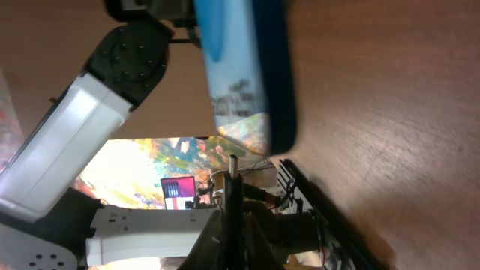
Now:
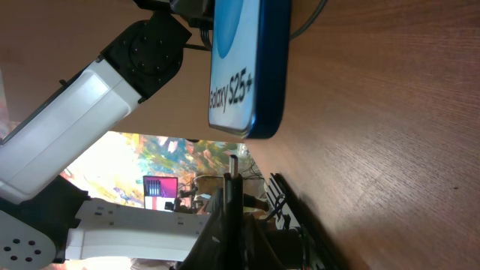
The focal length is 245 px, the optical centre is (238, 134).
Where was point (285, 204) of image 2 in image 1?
[296, 188]
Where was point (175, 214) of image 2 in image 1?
[189, 211]
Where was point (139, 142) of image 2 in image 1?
[152, 147]
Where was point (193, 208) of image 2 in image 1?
[212, 204]
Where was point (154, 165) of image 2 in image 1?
[169, 167]
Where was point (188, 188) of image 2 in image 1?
[205, 185]
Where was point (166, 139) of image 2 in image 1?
[178, 140]
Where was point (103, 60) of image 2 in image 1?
moved
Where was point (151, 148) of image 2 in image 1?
[164, 151]
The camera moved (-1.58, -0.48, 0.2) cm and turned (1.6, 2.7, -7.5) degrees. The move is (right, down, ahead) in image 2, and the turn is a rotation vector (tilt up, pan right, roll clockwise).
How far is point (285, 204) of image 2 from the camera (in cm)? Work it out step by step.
In image 1: (296, 188)
Lens distortion: small
Without the rotation = (296, 188) rotated by (-1.6, -2.7, 7.5) degrees = (276, 201)
Shift in x = 276 - 285 = -9 px, too small to triangulate
Estimated depth: about 48.4 cm
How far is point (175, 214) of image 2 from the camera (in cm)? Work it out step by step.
In image 1: (189, 211)
Lens distortion: small
Without the rotation = (189, 211) rotated by (-1.6, -2.7, 7.5) degrees = (166, 212)
Shift in x = 166 - 175 = -9 px, too small to triangulate
Estimated depth: about 36.4 cm
